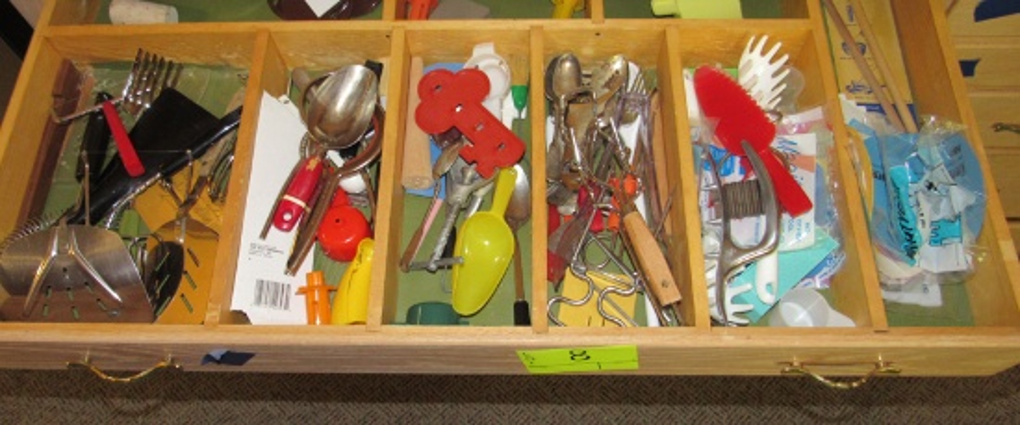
depth at the metal spoon near (334, 128) - 3.9ft
depth at the yellow plastic scoop near (483, 251) - 3.7ft
depth at point (225, 54) - 4.2ft
depth at point (119, 140) - 4.0ft
